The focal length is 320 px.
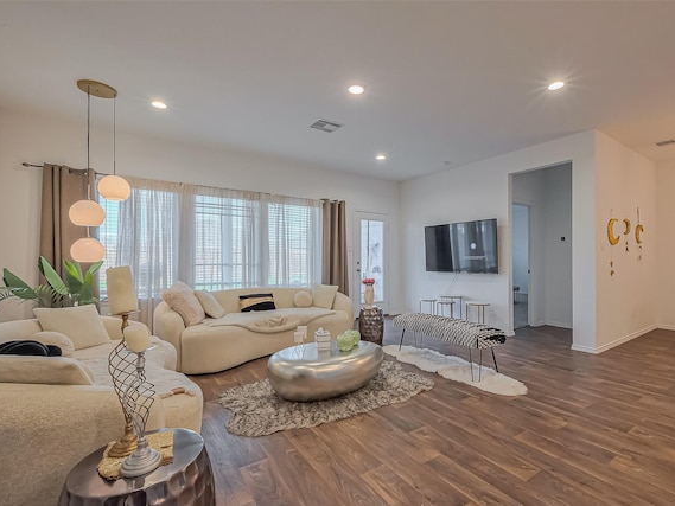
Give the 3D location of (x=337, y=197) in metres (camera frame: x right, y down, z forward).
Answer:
(0.00, -1.06, 6.08)

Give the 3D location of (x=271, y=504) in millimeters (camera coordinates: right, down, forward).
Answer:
(-339, 1283, 1637)

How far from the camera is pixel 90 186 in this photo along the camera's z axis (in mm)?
3834

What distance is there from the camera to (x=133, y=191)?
13.6 feet

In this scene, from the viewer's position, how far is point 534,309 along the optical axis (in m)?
5.78

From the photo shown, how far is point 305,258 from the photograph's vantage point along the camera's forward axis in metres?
5.64

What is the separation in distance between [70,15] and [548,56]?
344 cm

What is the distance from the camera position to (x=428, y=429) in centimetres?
233

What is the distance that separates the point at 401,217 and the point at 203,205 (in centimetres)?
407

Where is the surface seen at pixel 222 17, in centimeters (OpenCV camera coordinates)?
(-76, -155, 211)

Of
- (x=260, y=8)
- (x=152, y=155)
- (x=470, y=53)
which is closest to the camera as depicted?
(x=260, y=8)

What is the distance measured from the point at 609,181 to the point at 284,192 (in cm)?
469

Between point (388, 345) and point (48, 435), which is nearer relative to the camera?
point (48, 435)

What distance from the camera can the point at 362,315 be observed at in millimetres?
4537

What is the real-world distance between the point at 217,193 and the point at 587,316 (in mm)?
5308

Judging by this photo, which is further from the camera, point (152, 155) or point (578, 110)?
point (152, 155)

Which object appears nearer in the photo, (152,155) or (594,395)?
(594,395)

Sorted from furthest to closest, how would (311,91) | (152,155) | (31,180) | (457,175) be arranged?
(457,175) > (152,155) > (31,180) > (311,91)

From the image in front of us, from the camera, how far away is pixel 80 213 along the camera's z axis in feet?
10.1

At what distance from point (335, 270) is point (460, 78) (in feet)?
12.0

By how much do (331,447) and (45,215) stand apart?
3.98 m

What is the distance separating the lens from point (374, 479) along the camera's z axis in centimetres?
181

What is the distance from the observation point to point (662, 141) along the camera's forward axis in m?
4.52
